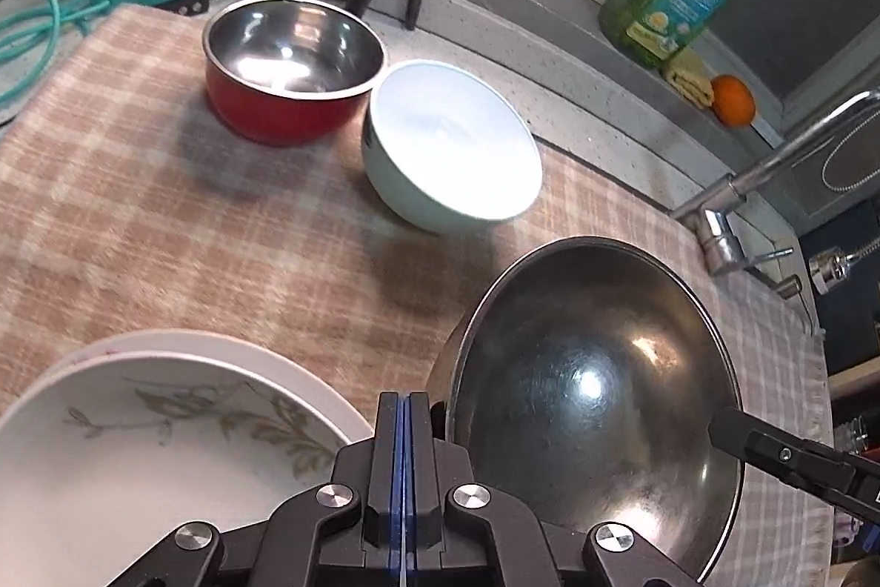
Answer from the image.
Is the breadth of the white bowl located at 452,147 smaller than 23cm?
Yes.
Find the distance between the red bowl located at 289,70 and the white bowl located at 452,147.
They're about 11.9cm apart.
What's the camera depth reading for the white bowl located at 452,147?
It's roughly 27.5cm from the lens.
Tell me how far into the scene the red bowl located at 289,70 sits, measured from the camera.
Roughly 26.8cm from the viewpoint.
